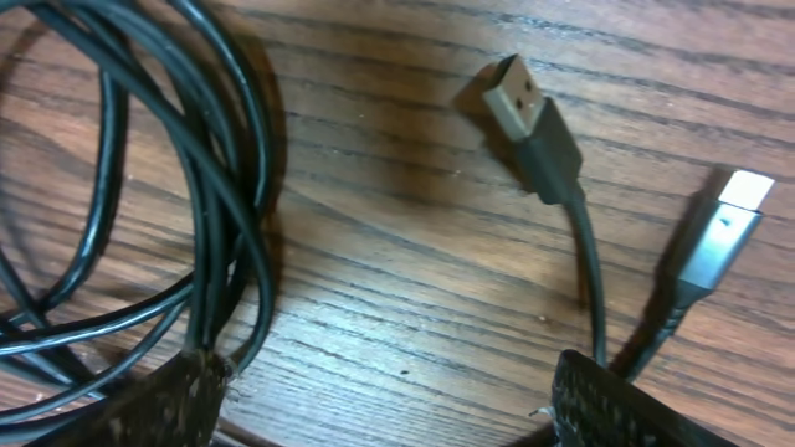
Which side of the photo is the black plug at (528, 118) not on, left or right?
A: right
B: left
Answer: B
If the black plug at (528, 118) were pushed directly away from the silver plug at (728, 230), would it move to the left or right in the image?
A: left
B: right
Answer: A
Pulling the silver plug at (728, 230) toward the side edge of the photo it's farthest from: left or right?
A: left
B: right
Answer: A
